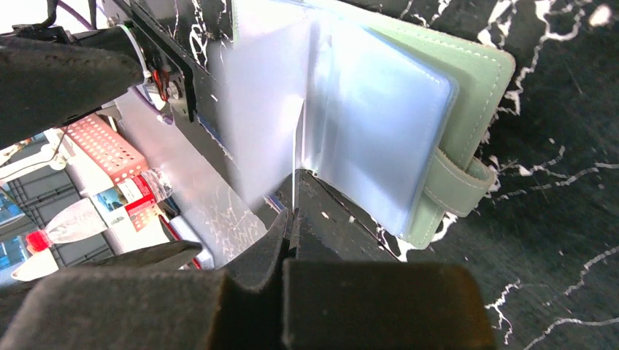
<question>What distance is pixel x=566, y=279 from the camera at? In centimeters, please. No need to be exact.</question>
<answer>I'd say 12 centimeters.</answer>
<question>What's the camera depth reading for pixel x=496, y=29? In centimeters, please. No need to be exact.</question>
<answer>10 centimeters, roughly.</answer>
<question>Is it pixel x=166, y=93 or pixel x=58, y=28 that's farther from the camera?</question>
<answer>Pixel x=166, y=93, I'd say.</answer>
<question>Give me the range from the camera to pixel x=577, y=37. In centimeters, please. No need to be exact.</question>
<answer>Pixel x=577, y=37 sits about 9 centimeters away.</answer>
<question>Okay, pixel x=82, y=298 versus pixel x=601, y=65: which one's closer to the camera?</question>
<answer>Closer: pixel x=82, y=298</answer>
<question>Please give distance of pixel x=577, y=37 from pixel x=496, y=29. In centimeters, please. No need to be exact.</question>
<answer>Estimated: 2 centimeters.</answer>
